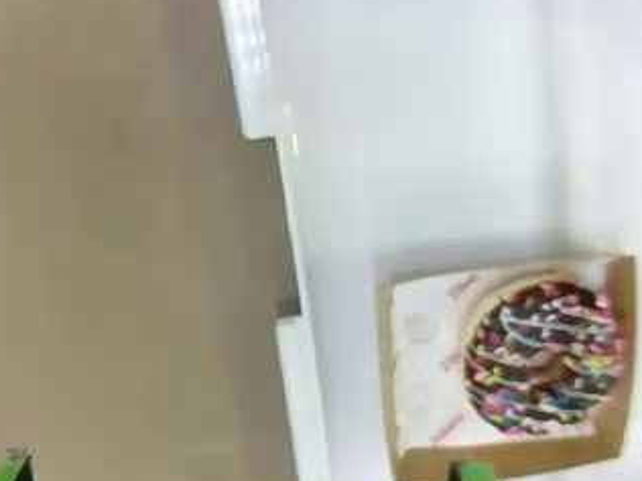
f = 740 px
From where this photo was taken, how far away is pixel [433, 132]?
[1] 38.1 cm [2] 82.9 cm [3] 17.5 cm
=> 1
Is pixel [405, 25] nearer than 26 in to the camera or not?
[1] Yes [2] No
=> 1
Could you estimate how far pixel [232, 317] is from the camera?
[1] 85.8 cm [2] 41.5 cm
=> 2
